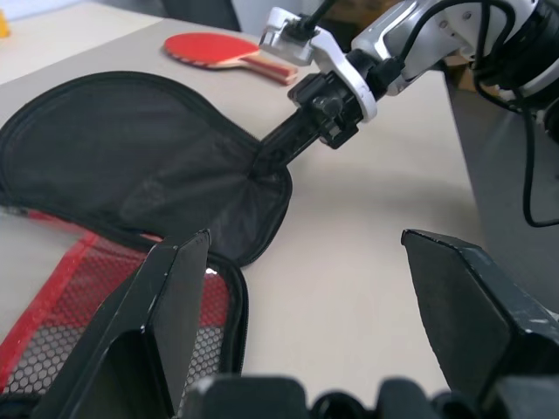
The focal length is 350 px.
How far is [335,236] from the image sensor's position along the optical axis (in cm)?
29.2

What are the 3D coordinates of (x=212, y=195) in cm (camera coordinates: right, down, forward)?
(-6.0, -1.4, 30.3)

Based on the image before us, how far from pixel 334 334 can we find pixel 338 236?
0.297 feet

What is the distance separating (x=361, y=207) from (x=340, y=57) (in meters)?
0.132

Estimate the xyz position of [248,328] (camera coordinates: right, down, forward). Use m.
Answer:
(-0.021, 0.076, 0.222)

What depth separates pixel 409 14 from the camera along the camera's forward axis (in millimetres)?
270

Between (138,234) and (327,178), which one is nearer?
(138,234)

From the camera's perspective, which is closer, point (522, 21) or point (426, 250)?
point (426, 250)

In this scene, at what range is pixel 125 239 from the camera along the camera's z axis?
248 millimetres

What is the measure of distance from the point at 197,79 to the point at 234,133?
0.742 ft

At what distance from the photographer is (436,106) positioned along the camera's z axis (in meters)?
0.518

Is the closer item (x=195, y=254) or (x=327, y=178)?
(x=195, y=254)

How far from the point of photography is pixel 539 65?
10.16 inches

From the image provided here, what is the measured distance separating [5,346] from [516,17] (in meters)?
0.390

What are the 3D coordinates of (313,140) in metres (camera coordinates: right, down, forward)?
(0.028, -0.061, 0.298)

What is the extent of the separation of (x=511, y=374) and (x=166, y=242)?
7.6 cm

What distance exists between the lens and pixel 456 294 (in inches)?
2.93

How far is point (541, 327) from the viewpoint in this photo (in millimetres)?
58

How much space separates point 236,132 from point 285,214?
0.352 ft

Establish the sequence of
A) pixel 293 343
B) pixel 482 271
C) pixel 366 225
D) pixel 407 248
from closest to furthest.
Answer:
pixel 482 271, pixel 407 248, pixel 293 343, pixel 366 225

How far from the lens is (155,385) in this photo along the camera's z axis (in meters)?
0.063

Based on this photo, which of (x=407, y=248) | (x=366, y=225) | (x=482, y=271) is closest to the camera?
(x=482, y=271)

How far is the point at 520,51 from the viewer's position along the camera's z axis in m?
0.254
